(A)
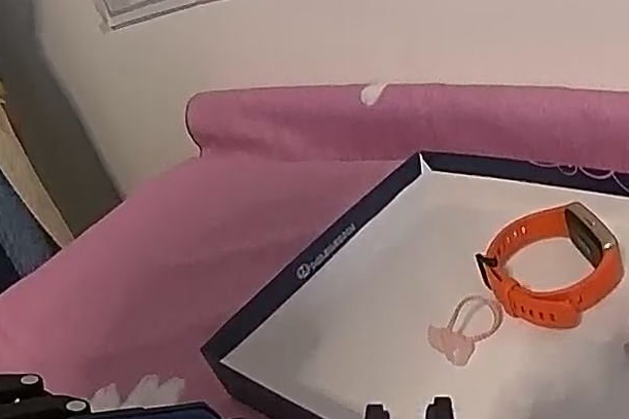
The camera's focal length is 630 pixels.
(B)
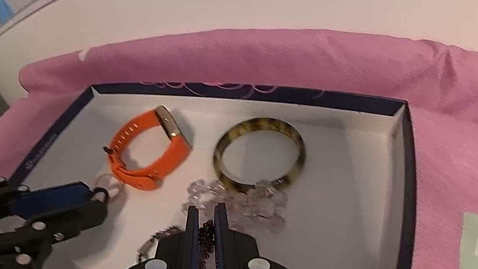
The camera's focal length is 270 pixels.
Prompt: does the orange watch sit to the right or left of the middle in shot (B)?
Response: Left.

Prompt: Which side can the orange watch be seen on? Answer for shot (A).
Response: Right.

